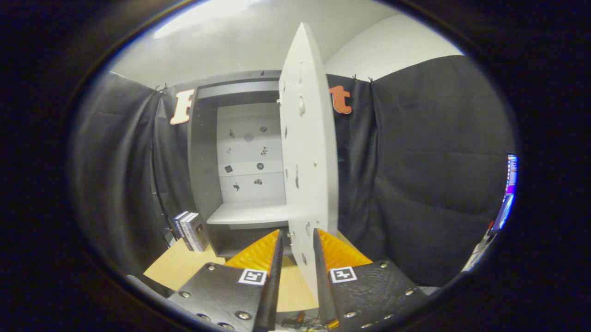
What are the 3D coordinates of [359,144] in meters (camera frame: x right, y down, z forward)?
(0.449, -0.239, 1.049)

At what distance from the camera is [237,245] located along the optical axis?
61.3cm

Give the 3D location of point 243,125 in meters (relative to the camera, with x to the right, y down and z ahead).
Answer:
(-0.301, -0.291, 0.746)

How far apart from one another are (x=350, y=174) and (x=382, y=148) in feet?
1.139

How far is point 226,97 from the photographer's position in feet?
1.626

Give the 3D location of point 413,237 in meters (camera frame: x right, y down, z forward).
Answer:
(0.788, 0.514, 0.717)

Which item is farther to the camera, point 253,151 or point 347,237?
point 347,237

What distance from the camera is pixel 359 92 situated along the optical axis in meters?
1.009

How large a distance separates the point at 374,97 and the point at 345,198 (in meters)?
1.004

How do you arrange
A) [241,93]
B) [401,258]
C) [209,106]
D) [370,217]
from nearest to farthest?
[241,93] < [209,106] < [401,258] < [370,217]

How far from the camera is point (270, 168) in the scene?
2.577 ft

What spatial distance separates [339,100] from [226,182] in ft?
3.241

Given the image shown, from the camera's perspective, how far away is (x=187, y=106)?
2.466ft

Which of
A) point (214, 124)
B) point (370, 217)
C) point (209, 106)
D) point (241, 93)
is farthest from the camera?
point (370, 217)

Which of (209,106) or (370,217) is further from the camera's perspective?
(370,217)

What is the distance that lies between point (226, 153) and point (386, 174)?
108.2 cm

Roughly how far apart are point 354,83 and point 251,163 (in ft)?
3.601

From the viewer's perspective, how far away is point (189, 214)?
2.236 ft

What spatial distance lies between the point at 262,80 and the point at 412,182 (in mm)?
1049

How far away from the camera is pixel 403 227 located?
0.816m

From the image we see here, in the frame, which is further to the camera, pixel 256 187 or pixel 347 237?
pixel 347 237

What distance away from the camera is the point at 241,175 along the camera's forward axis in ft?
2.471

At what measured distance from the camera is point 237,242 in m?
0.639
